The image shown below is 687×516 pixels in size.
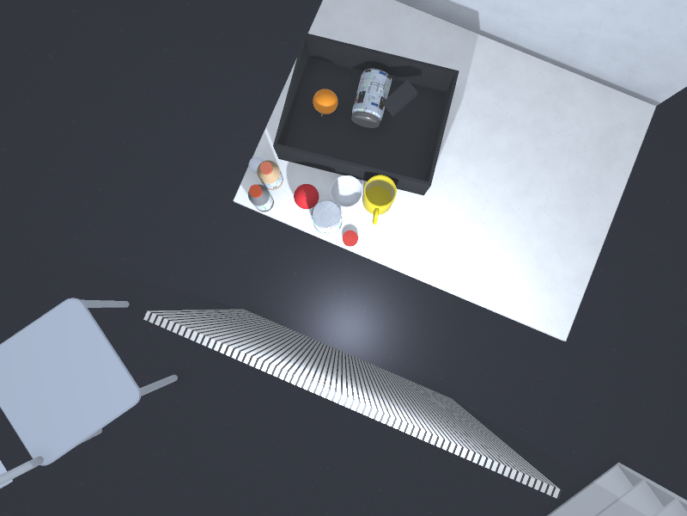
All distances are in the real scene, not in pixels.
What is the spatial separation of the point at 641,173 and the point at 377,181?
1.606m

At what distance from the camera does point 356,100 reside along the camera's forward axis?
142.6cm

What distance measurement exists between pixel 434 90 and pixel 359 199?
1.192 ft

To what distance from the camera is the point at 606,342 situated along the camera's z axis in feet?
7.768

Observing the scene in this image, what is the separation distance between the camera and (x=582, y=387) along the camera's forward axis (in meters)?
2.351

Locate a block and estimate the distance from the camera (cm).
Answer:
[400,98], 138.8 cm

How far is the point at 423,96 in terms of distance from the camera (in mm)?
1492

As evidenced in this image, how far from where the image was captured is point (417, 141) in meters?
1.481

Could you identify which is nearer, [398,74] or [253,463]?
[398,74]

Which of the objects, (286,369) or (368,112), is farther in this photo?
(368,112)

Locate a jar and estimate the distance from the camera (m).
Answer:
(327, 218), 1.355 m

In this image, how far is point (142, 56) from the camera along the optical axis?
8.128 feet

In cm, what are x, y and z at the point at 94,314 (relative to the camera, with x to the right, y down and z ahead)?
(-107.3, 24.2, 237.5)

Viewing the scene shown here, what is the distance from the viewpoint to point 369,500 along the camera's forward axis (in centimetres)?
230.8

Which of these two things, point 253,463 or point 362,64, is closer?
point 362,64

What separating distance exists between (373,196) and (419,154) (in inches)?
6.59

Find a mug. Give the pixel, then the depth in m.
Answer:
(379, 195), 1.466 m

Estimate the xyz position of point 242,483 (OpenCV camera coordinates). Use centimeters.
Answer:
(-42.3, 94.4, 231.3)

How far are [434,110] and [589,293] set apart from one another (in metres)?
1.333

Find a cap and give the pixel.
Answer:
(349, 238)

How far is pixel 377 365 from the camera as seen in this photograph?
7.736 feet
